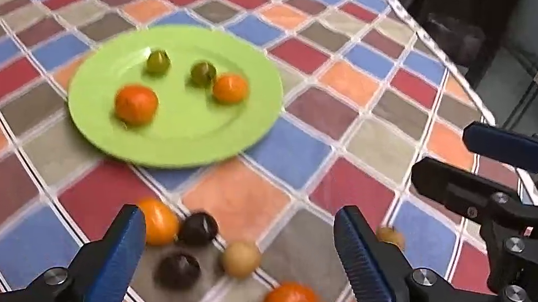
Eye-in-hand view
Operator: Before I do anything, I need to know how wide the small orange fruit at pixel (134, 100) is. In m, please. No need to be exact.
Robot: 0.04 m.
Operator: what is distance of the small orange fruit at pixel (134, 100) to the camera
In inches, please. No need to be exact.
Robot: 11 in.
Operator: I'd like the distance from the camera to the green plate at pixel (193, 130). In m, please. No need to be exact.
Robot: 0.31 m.
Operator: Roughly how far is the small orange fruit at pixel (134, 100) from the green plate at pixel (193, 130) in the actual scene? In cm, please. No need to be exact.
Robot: 6 cm.
